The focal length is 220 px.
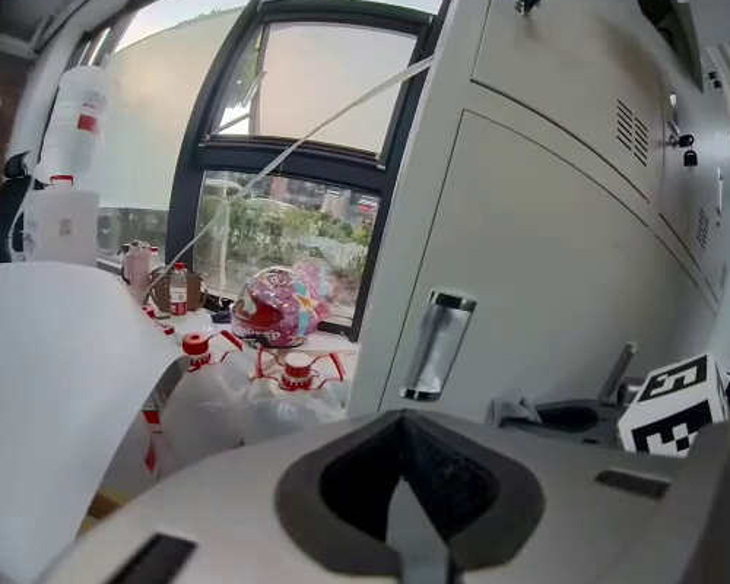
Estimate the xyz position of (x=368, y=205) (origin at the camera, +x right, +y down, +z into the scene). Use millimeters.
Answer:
(10, -376, 924)

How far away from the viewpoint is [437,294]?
16.6 cm

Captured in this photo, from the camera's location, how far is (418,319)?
172 millimetres

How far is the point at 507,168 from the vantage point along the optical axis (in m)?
0.140

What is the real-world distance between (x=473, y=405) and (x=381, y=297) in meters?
0.149

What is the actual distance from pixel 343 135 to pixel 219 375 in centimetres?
92.4

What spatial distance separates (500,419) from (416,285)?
6.58 inches

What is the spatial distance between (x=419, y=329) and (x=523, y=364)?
118mm

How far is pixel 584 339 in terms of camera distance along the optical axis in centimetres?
16.5

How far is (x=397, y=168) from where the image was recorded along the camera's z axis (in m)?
0.771

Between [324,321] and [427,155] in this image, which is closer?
[427,155]

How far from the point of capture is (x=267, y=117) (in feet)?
2.792

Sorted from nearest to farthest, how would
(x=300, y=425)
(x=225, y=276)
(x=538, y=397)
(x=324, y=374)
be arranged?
(x=538, y=397) < (x=300, y=425) < (x=324, y=374) < (x=225, y=276)

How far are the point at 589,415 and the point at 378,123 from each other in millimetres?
1042

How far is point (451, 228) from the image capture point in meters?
0.155

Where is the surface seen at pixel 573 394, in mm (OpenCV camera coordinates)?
(253, 127, 182)

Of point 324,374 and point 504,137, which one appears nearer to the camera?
point 504,137

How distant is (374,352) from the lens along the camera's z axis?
7.11 inches

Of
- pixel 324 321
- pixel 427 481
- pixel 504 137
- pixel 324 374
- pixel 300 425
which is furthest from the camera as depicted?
pixel 324 321

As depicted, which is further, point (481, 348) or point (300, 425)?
point (300, 425)

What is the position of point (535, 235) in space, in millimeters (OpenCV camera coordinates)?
(140, -50, 149)

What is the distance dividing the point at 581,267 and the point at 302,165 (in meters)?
0.927

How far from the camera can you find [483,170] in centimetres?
14.2
